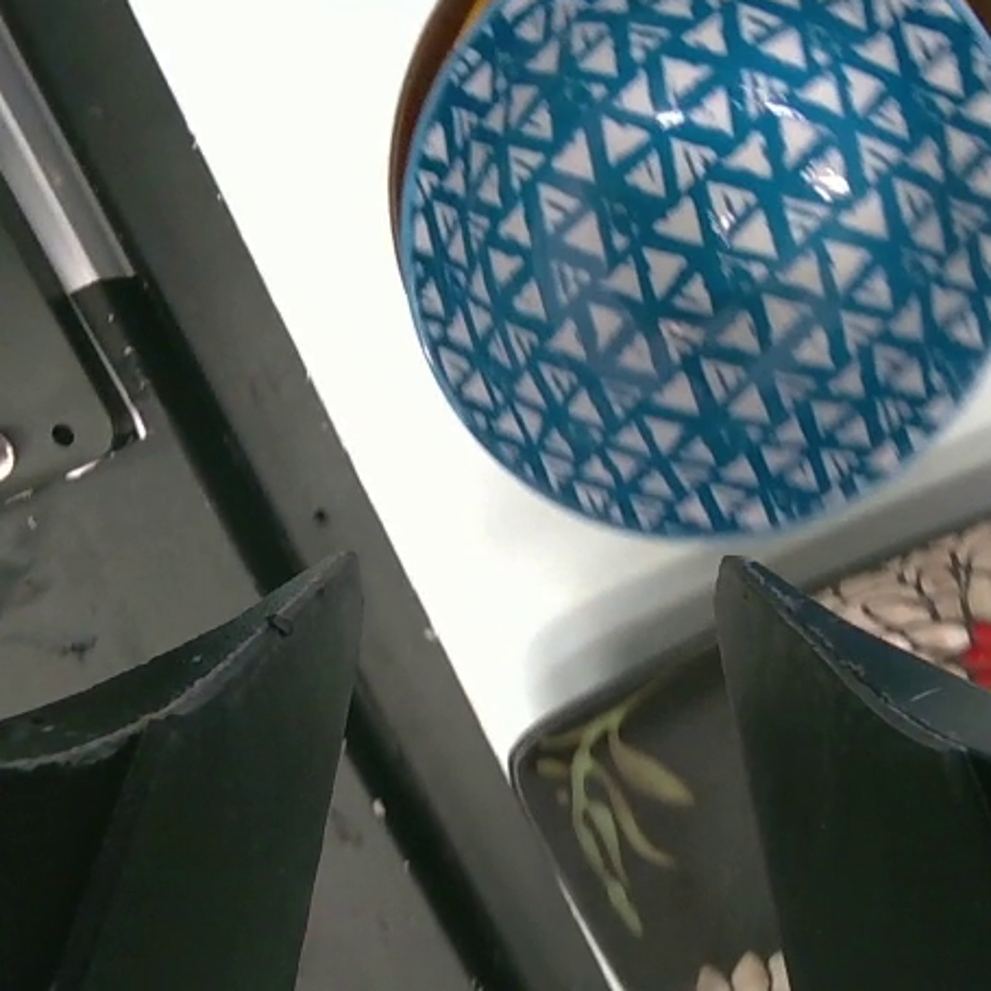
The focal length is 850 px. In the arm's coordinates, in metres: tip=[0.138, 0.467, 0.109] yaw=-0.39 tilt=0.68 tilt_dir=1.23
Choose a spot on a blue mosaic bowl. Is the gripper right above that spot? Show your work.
Blue mosaic bowl: at (719, 179)
Going straight down, the gripper lands at: (541, 459)
Offset right in the image ≈ 0.042 m
Offset up in the image ≈ 0.070 m
Image right, in the arm's axes = (cos(yaw), sin(yaw)) = (cos(-0.39), sin(-0.39)) = (0.925, -0.380)
Image up, in the arm's axes = (-sin(yaw), cos(yaw)) = (0.380, 0.925)
Move = offset right * image right + offset up * image up = 0.042 * (0.925, -0.380) + 0.070 * (0.380, 0.925) = (0.065, 0.049) m
Goal = tip + move = (0.138, 0.467) + (0.065, 0.049) = (0.203, 0.516) m
Length of the move = sqrt(0.065^2 + 0.049^2) = 0.081 m
Lined up (within 0.02 m)? 0.081 >= 0.02, so no
